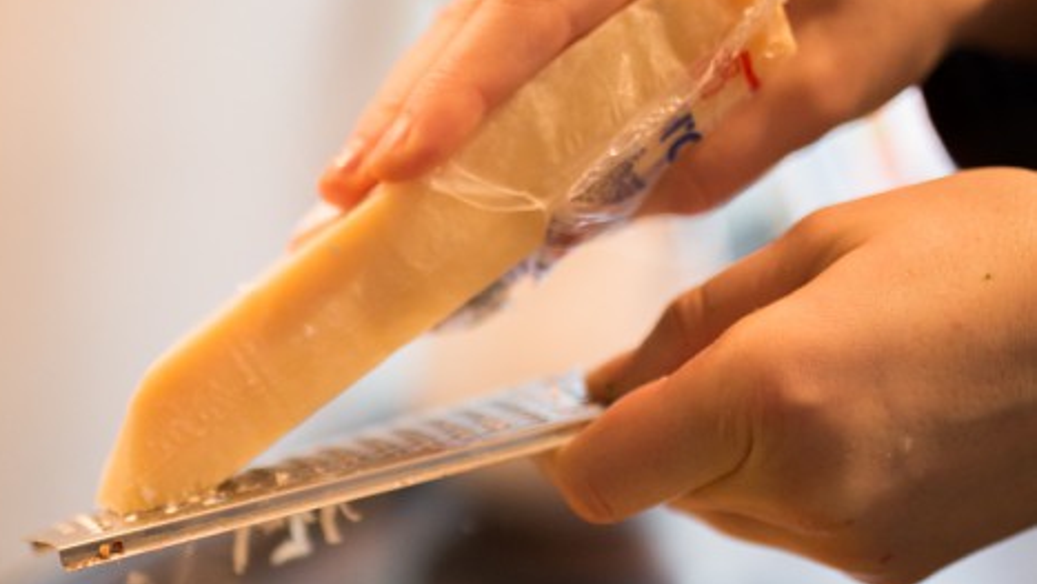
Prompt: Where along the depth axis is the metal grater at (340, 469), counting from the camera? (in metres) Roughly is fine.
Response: about 0.49m

